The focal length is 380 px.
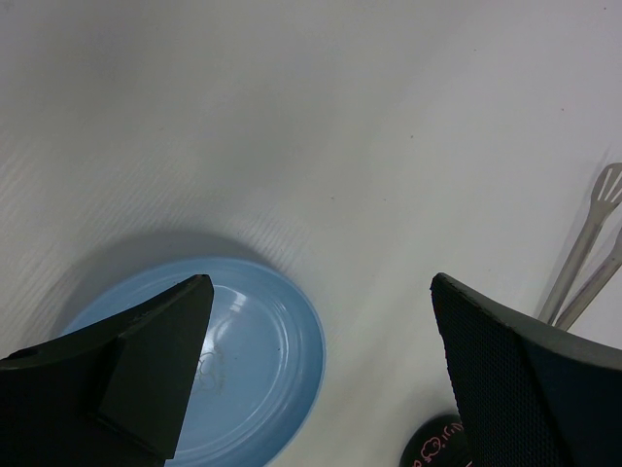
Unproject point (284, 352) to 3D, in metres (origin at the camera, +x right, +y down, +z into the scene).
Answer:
(-0.026, 0.098, 0.314)

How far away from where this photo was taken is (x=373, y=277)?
344mm

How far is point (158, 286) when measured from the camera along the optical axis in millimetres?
243

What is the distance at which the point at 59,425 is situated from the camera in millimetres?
67

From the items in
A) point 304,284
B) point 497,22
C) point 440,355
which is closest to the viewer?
point 304,284

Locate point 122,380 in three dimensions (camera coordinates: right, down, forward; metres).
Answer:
(-0.044, 0.034, 0.086)

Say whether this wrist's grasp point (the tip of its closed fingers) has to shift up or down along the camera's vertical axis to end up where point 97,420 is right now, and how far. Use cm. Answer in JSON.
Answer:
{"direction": "down", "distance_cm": 1.9}

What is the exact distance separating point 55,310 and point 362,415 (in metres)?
0.291

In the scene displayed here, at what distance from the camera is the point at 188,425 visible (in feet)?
0.948

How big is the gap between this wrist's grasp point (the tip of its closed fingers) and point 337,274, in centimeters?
17.7

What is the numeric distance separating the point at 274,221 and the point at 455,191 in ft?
0.611

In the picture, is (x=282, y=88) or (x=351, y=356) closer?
(x=282, y=88)

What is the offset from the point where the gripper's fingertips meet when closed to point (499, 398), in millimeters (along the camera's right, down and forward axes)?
(43, 21, -58)

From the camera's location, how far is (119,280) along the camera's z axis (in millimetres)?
245

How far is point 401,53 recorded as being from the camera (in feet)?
0.986

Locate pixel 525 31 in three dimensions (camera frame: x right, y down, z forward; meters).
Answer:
(0.199, -0.192, 0.357)

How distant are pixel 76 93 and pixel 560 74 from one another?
442mm

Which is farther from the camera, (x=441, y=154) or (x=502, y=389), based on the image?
(x=441, y=154)

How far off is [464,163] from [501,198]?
0.241ft

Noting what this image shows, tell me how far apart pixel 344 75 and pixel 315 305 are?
0.185m

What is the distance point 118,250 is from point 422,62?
0.891 feet

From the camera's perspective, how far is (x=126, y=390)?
3.47 inches

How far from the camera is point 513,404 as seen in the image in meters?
0.084

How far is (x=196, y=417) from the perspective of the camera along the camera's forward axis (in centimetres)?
29.1

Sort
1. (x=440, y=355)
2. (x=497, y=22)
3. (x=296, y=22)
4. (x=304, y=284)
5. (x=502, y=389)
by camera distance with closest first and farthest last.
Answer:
(x=502, y=389)
(x=296, y=22)
(x=304, y=284)
(x=497, y=22)
(x=440, y=355)

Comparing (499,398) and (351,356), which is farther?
(351,356)

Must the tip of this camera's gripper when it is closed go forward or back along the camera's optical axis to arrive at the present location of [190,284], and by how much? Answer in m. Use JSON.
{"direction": "back", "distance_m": 0.018}
